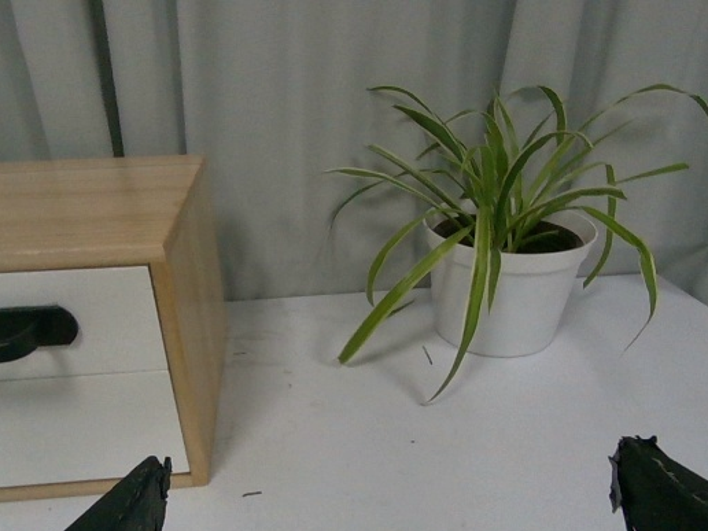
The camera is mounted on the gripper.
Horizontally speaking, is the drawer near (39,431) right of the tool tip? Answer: no
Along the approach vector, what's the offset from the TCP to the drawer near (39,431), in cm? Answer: 23.8
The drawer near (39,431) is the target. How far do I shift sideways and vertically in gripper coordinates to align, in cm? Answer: left 21.9, down 19.5
